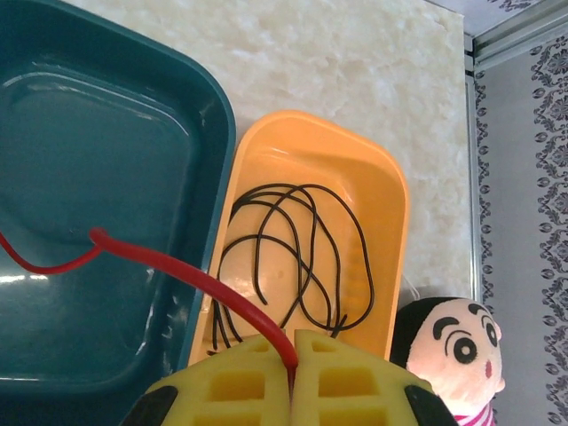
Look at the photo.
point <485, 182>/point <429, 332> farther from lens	point <485, 182>
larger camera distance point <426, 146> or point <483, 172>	point <483, 172>
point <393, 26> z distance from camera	40.2 cm
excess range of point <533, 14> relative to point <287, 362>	37.2 cm
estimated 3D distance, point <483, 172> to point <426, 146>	16.7 cm
